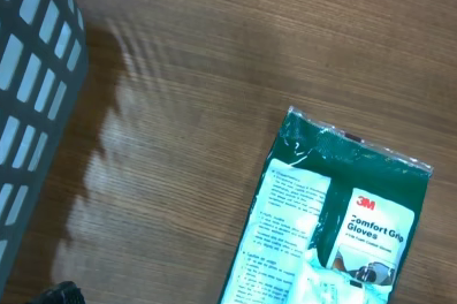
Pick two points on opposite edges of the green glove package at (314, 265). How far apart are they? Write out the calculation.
Actual span ~ 12.5 cm
Edge pixels: (241, 240), (390, 291)
Span in pixels = sqrt((390 - 241)**2 + (291 - 240)**2) = 157 px
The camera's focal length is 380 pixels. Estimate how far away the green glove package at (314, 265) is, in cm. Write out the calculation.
Depth = focal length * actual span / span in pixels = 380 * 12.5 / 157 = 30.3 cm
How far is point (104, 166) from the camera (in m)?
0.297
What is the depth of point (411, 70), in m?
0.343
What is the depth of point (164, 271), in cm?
29.3
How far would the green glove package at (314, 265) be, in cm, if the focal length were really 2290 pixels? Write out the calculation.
Depth = focal length * actual span / span in pixels = 2290 * 12.5 / 157 = 182.3 cm
